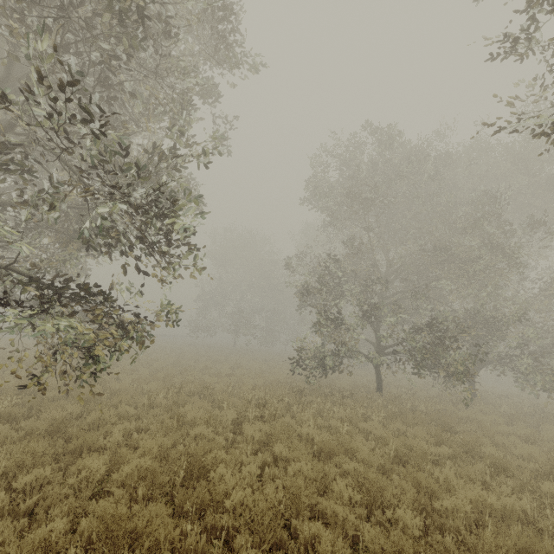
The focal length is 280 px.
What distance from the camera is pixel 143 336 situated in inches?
256

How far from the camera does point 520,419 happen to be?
11.9 m

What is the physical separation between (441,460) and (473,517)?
300 cm

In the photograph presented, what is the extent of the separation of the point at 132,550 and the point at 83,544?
63 cm

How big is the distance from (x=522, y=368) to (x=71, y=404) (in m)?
18.5

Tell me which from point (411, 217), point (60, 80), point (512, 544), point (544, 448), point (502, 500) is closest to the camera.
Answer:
point (60, 80)

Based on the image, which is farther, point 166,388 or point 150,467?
point 166,388

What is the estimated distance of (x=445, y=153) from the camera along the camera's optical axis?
14.1m

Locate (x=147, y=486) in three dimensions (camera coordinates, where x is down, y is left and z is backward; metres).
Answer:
(3.46, 2.14, -4.57)

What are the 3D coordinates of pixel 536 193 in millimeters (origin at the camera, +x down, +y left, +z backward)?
(-4432, -13754, -14695)

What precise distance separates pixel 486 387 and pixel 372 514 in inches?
955

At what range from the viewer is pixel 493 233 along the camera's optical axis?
11.6 meters

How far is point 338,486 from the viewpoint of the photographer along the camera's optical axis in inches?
191

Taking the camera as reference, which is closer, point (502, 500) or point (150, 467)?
point (150, 467)

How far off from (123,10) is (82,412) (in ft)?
29.2

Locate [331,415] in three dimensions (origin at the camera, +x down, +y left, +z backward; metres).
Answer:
(4.66, -1.81, -9.29)

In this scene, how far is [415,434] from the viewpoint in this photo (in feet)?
27.2

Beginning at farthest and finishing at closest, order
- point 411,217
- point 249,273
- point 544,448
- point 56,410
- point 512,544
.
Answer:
point 249,273 → point 411,217 → point 544,448 → point 56,410 → point 512,544

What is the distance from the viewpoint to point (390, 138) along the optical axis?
12758 mm

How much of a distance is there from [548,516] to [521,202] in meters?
15.9

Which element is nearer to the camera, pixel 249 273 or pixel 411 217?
pixel 411 217

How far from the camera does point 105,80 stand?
560cm
